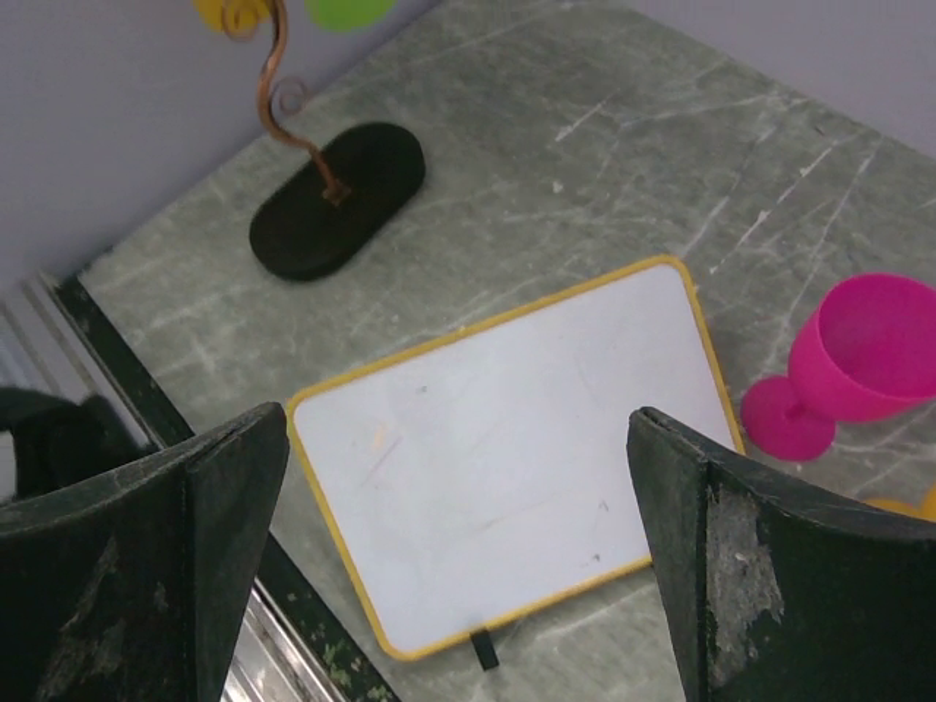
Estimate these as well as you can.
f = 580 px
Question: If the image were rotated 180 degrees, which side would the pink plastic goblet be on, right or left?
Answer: left

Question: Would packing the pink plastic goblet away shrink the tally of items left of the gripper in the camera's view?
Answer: no

